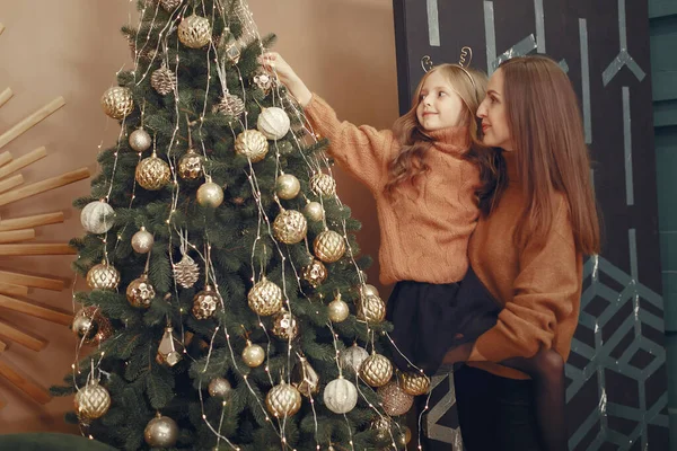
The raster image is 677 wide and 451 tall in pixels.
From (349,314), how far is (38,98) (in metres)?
1.25

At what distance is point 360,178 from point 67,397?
1.19 metres

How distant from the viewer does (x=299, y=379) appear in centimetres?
171

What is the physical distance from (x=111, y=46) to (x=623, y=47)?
68.4 inches

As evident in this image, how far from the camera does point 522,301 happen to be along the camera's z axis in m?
1.83

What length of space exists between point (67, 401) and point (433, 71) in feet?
5.10

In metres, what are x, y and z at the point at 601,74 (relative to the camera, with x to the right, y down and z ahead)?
(0.89, -0.51, 2.37)

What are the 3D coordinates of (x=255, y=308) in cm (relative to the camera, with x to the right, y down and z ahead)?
(-19, 19, 160)

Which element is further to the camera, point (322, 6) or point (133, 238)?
point (322, 6)

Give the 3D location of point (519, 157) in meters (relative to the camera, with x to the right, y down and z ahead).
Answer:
(0.49, -0.18, 1.89)

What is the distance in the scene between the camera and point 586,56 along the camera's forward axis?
7.67 ft

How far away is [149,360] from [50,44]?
117 centimetres

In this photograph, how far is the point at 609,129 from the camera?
7.82 ft

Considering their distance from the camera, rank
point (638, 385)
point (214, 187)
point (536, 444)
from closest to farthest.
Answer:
point (214, 187), point (536, 444), point (638, 385)

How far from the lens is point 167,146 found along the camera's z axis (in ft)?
5.46

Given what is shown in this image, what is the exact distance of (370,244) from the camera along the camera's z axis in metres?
2.56

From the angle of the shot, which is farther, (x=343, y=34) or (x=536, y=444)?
(x=343, y=34)

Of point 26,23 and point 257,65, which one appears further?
point 26,23

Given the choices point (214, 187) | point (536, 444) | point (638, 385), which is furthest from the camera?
point (638, 385)

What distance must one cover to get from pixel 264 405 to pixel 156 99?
0.78 meters

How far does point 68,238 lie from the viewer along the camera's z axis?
2279mm

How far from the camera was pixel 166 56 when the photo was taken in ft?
5.46

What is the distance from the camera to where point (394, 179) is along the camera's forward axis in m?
1.98
